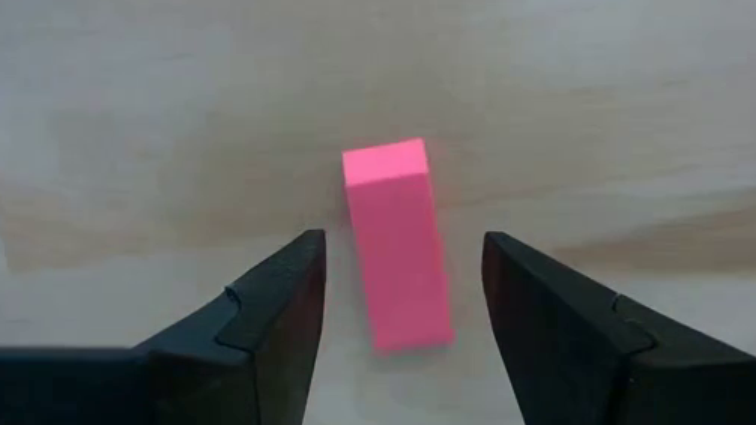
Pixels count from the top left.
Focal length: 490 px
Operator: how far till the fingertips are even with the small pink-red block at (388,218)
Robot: 6 mm
